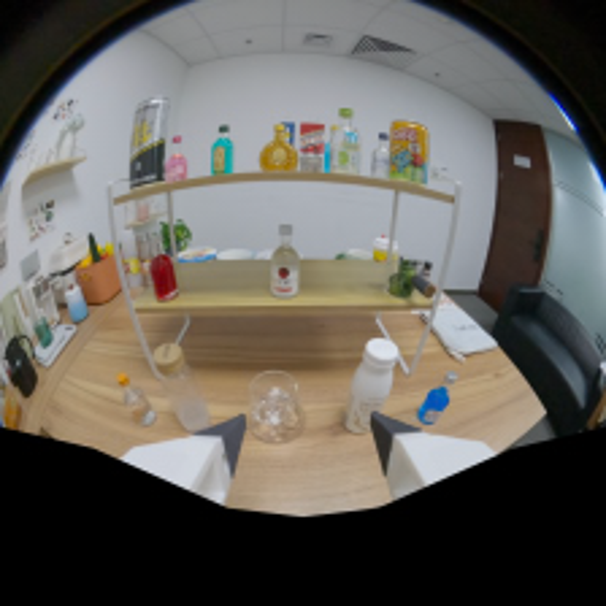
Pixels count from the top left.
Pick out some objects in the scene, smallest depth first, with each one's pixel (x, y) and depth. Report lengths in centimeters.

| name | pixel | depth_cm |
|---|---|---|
| yellow drink can | [409, 142] | 22.0 |
| clear liquor bottle | [344, 147] | 23.1 |
| white plastic bottle | [371, 382] | 25.3 |
| small bottle with orange cap | [136, 401] | 25.4 |
| white plastic bottle | [188, 404] | 25.5 |
| clear glass cup | [274, 409] | 27.4 |
| small blue bottle | [436, 401] | 28.7 |
| red bottle | [160, 271] | 28.9 |
| clear liquor bottle | [285, 266] | 30.4 |
| teal bottle | [220, 152] | 30.8 |
| golden glass bottle | [280, 160] | 33.1 |
| two-tier wooden shelf | [231, 285] | 36.4 |

